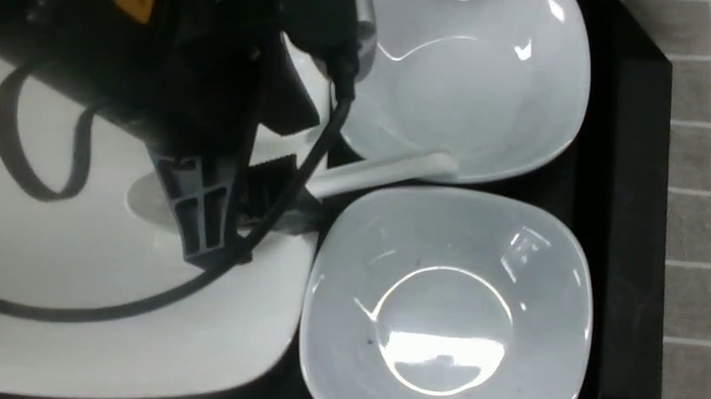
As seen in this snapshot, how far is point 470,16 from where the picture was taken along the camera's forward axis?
18.00 inches

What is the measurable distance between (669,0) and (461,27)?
11.6 cm

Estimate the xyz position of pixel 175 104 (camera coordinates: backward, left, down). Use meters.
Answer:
(-0.278, 0.060, -0.031)

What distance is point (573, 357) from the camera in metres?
0.360

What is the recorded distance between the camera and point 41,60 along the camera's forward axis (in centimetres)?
24.4

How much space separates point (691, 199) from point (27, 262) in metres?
0.338

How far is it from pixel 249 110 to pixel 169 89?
0.119ft

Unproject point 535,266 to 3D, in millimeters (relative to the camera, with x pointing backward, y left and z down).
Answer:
(-385, -83, 31)

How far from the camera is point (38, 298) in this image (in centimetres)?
41.6

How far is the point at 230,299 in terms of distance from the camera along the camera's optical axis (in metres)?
0.409

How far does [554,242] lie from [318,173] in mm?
117

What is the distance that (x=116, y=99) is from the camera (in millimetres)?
268

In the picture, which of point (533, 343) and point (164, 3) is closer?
point (164, 3)

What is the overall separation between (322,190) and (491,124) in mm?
99

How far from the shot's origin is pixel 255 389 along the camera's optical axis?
0.394m

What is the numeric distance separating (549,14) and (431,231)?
0.132 meters

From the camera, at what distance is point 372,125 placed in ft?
1.427

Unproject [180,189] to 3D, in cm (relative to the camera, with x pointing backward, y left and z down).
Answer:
(-31.2, 6.6, -0.4)

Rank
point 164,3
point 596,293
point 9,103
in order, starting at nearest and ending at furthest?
point 164,3
point 596,293
point 9,103

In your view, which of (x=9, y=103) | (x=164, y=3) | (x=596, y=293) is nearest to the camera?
(x=164, y=3)

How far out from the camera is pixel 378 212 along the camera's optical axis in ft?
1.308

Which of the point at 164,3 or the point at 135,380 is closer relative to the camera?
the point at 164,3
